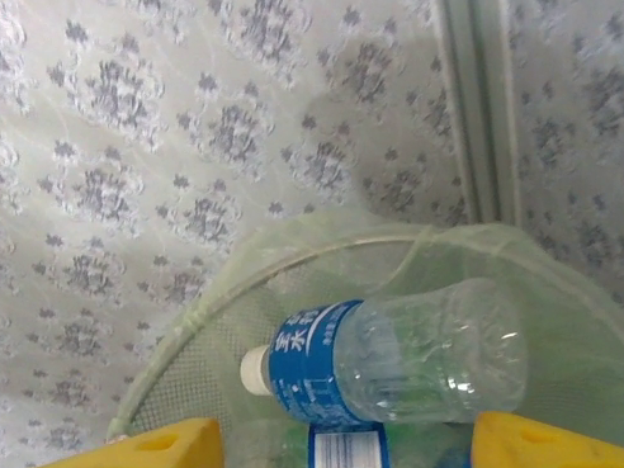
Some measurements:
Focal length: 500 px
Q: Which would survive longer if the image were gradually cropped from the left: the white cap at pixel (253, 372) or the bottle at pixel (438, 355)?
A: the bottle
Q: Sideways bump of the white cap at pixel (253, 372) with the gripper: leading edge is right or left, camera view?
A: left
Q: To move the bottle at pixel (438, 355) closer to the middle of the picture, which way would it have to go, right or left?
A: left
